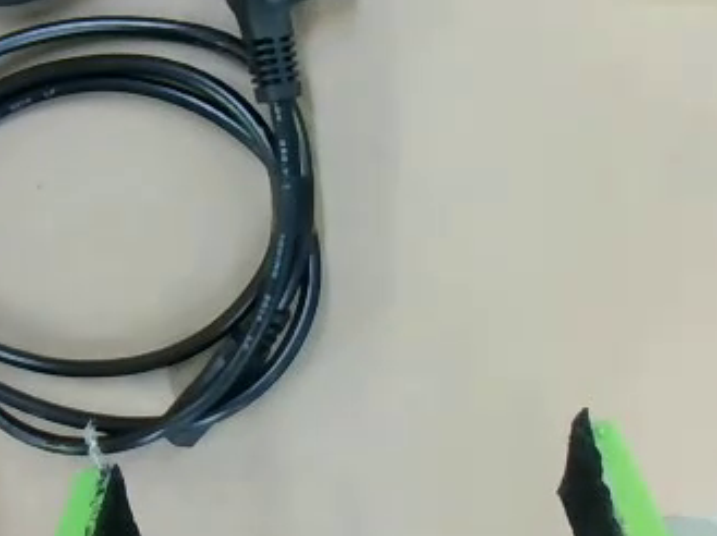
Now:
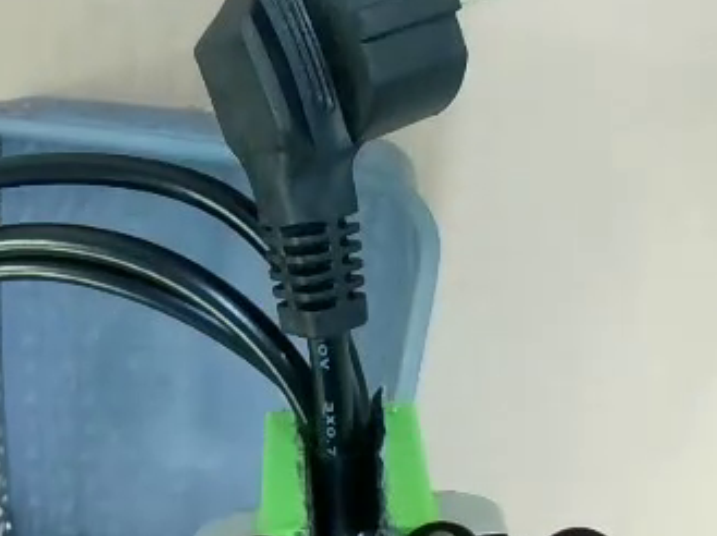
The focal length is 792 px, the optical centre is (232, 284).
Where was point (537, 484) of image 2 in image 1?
out of view
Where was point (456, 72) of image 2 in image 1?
on the gripper
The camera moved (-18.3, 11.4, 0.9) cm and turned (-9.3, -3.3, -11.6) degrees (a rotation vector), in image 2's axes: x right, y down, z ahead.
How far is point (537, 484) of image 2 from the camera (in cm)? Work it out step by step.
Match in image 1: out of view, so can't triangulate
Depth ≈ 36.9 cm
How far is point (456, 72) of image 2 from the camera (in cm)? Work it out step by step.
Match in image 1: it moves with the camera, so can't triangulate
Depth ≈ 11.9 cm
